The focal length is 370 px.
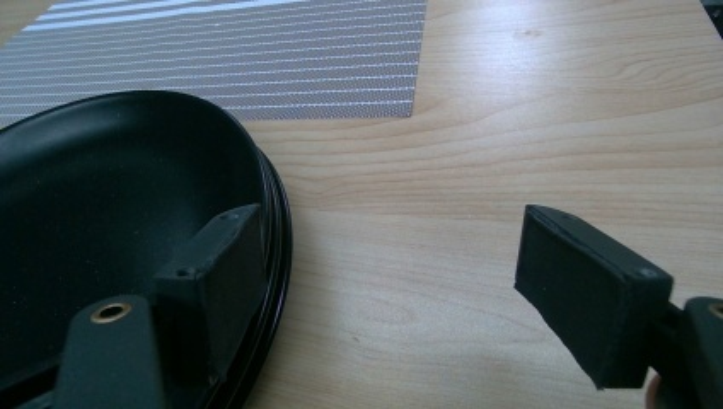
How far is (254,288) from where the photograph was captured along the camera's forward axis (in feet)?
0.29

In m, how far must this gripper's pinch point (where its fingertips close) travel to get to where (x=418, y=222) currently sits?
0.06

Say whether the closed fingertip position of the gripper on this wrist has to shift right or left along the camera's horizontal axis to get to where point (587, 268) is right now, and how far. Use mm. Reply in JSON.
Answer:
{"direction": "right", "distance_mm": 36}

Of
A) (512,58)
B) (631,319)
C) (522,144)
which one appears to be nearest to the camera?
(631,319)

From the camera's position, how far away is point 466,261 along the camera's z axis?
0.16 m

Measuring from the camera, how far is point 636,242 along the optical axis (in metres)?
0.15

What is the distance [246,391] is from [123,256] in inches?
4.81

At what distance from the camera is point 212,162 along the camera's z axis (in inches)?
7.41

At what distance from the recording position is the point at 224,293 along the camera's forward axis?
7.3 cm

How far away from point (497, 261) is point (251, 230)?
0.11 metres

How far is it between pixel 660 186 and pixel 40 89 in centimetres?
45.7

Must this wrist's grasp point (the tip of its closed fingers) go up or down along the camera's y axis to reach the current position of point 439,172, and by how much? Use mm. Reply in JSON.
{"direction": "up", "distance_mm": 22}

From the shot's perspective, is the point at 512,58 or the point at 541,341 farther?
the point at 512,58

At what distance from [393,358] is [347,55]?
0.21 metres

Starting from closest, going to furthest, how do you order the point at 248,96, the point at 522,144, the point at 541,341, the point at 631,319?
the point at 631,319 < the point at 541,341 < the point at 522,144 < the point at 248,96

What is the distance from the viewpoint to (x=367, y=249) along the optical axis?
6.72 inches

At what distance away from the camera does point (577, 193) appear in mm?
167

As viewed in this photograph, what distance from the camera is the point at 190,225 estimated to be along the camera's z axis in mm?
184

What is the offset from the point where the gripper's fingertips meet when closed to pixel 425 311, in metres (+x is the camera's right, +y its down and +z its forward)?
(0.017, 0.037, 0.037)

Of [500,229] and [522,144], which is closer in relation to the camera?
[500,229]

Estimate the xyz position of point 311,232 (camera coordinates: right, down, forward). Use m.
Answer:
(-0.024, 0.014, 0.183)

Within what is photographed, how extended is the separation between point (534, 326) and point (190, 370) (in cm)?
12.1

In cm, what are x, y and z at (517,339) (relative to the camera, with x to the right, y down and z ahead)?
(5.8, 5.0, 13.7)

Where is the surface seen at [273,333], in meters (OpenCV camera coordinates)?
(-0.030, 0.045, 0.129)

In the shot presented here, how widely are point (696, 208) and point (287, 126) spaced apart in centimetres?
20.7

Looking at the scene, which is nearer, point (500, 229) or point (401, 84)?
point (500, 229)

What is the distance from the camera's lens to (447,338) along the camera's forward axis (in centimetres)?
14.2
